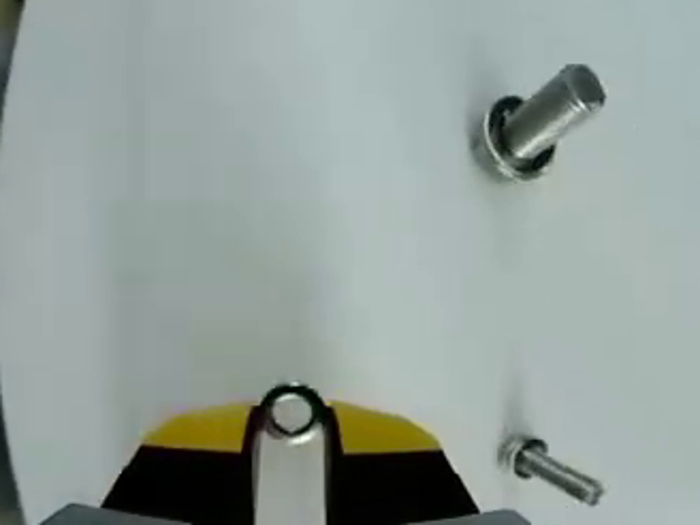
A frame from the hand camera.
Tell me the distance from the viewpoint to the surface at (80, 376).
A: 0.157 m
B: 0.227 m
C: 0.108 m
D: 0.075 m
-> A: 0.157 m
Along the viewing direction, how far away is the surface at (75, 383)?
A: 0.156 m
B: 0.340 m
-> A: 0.156 m
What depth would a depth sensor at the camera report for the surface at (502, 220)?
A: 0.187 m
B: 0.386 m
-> A: 0.187 m
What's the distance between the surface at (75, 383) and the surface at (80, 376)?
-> 0.004 m.
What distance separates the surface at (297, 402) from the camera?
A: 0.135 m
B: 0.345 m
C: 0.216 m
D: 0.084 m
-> A: 0.135 m
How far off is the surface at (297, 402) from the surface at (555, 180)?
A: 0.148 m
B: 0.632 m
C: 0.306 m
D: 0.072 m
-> A: 0.148 m
